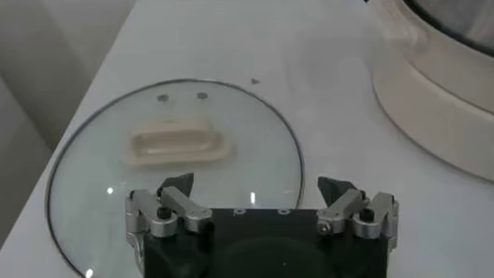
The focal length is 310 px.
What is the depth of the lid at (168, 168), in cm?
34.4
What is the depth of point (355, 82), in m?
0.460
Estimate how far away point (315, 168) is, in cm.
35.7
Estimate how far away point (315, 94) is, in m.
0.444
